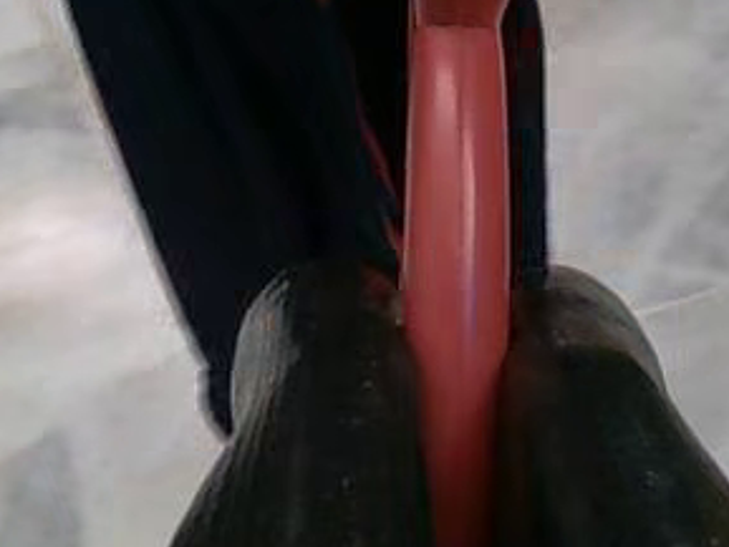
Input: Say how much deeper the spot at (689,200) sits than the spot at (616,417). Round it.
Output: 0.83 m
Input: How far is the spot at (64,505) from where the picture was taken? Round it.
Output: 0.83 m
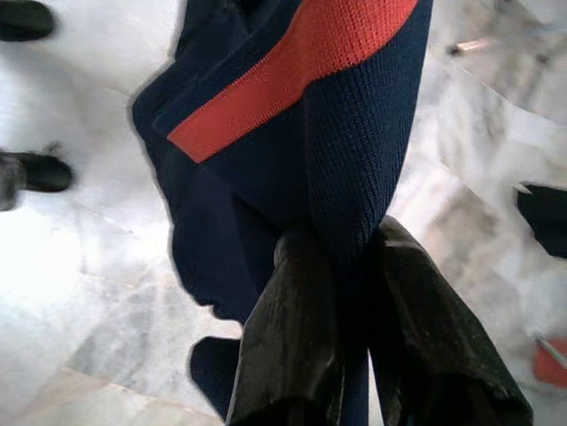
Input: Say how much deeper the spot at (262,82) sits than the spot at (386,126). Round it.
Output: 0.02 m
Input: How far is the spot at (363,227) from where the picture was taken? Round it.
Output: 0.07 m
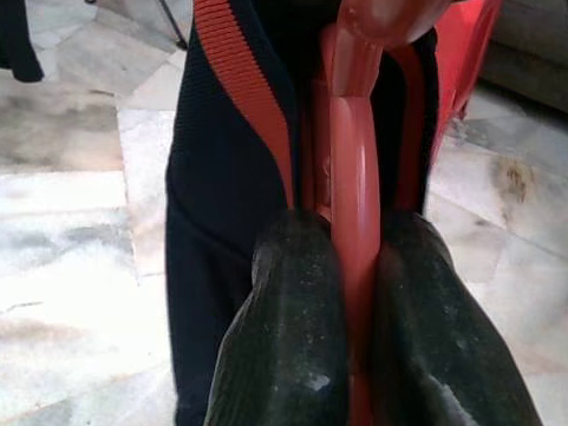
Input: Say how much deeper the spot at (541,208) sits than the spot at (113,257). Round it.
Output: 0.22 m
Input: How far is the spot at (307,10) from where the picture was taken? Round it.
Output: 0.09 m
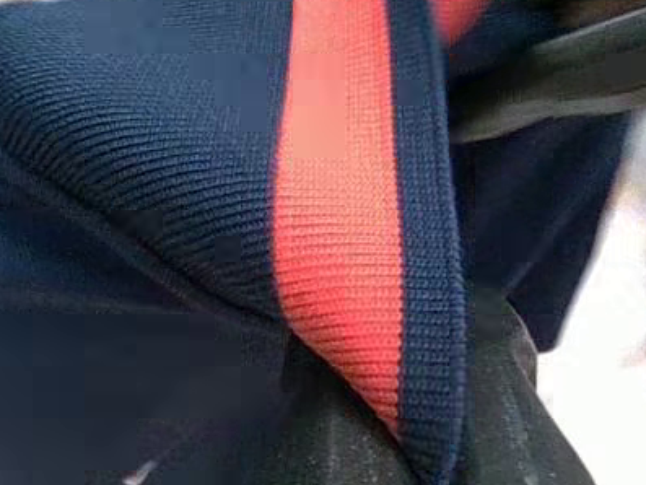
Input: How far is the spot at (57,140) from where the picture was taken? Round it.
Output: 0.08 m
